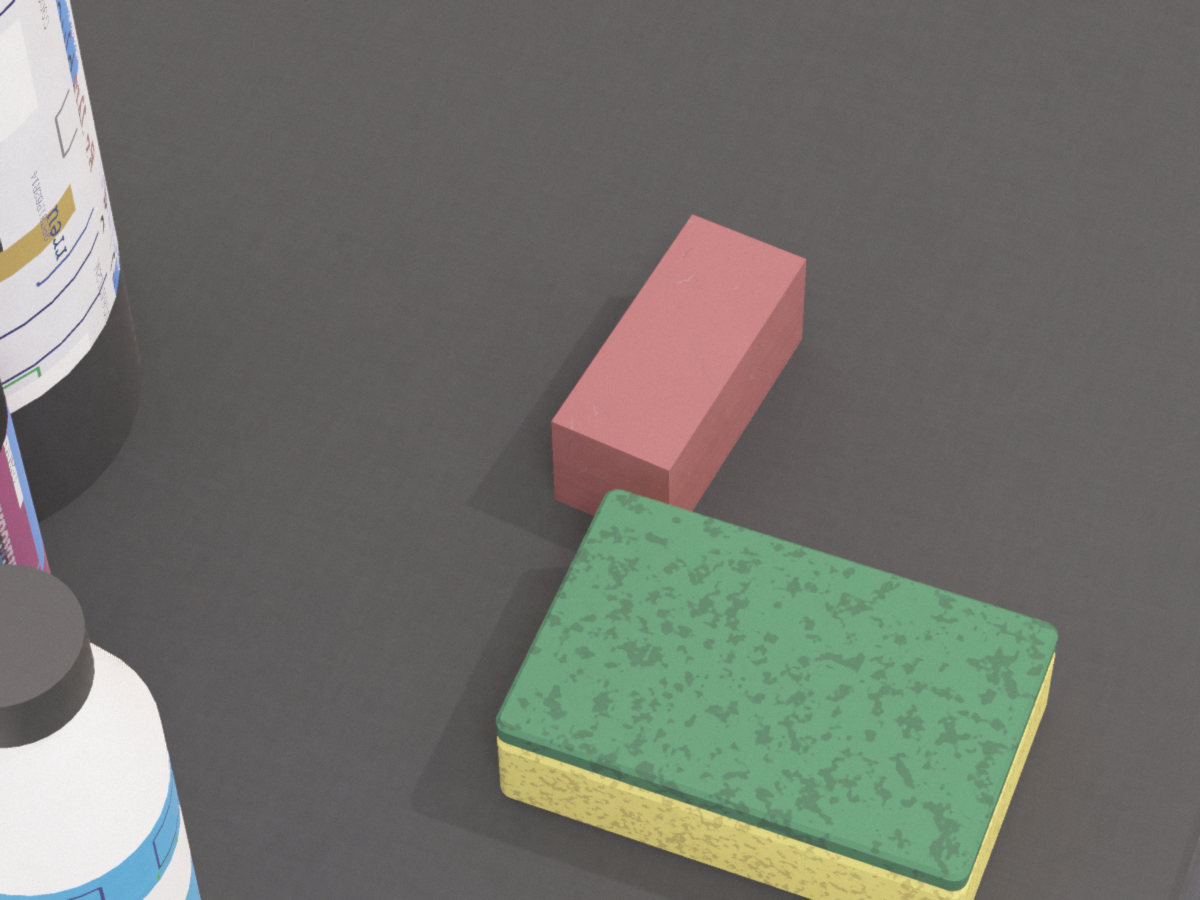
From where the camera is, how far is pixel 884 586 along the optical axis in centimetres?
69.5

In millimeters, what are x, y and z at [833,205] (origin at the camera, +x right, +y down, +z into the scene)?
(55, -58, 795)

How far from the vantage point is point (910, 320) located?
0.774 meters

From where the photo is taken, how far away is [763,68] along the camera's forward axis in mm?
822

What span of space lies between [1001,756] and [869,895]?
38mm

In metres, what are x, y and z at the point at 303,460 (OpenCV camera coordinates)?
(-0.066, 0.002, 0.752)

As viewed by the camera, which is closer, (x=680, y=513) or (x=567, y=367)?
(x=680, y=513)

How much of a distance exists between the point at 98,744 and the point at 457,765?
0.126 metres

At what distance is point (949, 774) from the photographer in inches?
26.28

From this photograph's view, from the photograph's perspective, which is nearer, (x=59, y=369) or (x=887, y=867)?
(x=887, y=867)

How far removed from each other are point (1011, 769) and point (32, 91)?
0.237 m

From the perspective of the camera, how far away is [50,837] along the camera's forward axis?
59.4 centimetres

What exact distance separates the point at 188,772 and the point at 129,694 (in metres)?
0.101

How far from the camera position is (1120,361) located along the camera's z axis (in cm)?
76.6

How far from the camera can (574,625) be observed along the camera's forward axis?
2.265 ft

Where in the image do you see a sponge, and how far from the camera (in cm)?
[774, 708], 67.8 cm

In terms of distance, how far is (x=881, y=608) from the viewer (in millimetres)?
692
